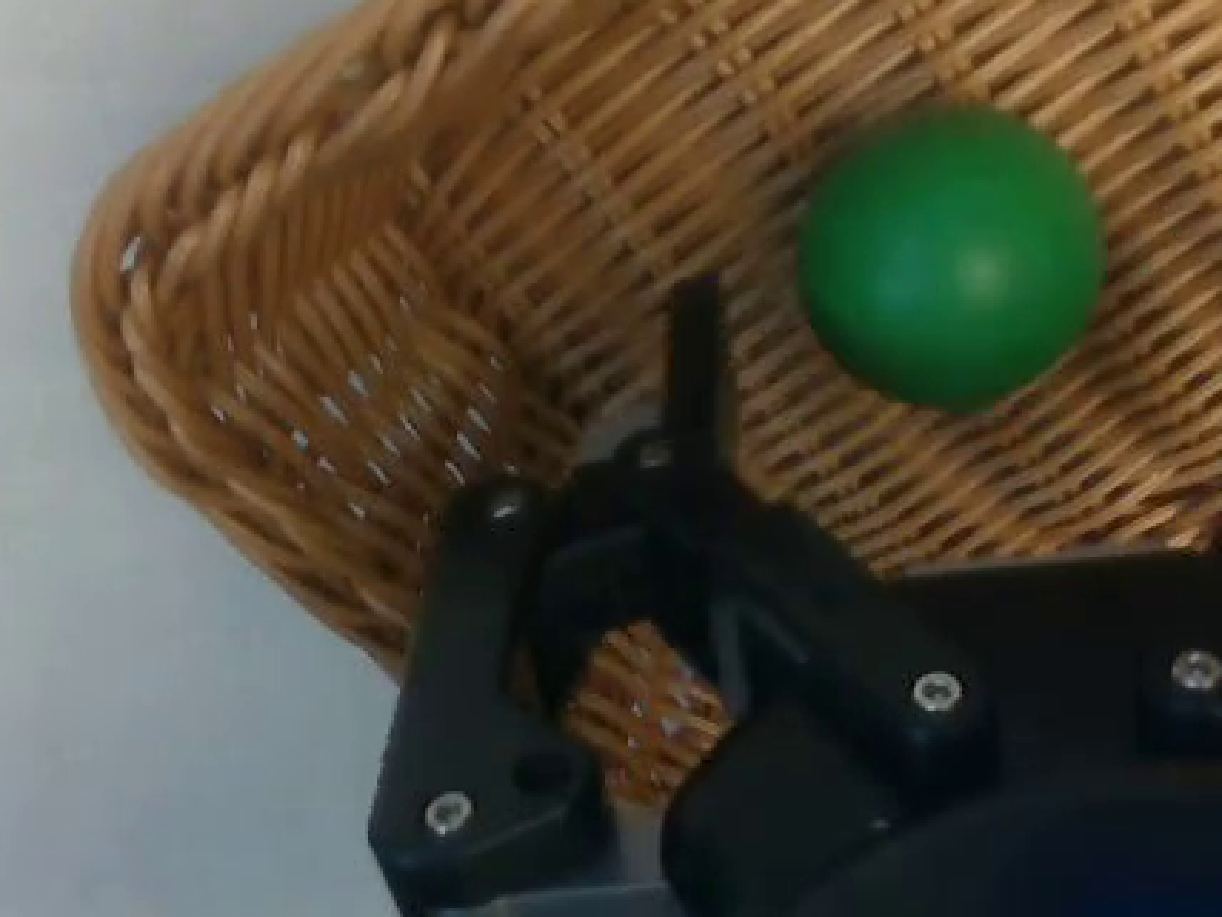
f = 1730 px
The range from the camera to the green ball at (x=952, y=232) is 22.8 centimeters.
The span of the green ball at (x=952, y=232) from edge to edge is 4.1 centimeters.
